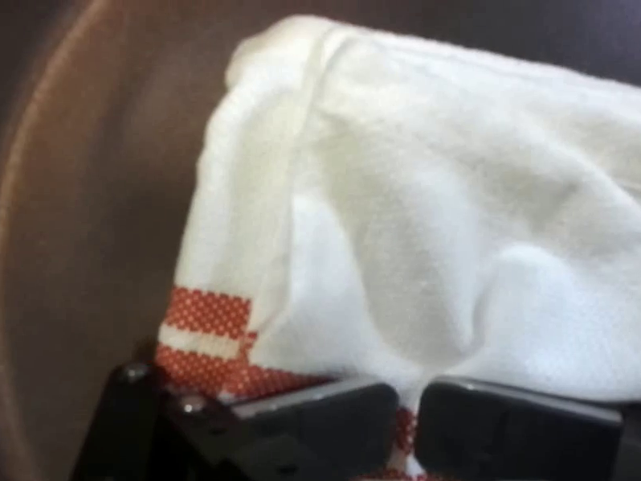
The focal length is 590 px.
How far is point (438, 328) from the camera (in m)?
0.130
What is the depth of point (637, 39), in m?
0.145
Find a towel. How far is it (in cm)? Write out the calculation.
Pixel: (476, 200)
Edge pixels: (469, 376), (486, 53)
Size in pixels = sqrt((486 - 469)^2 + (376 - 53)^2) = 323 px
Actual size ≈ 7.1 cm
Depth = focal length * actual size / size in pixels = 590 * 7.1 / 323 = 13.0 cm
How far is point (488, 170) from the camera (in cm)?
12.7
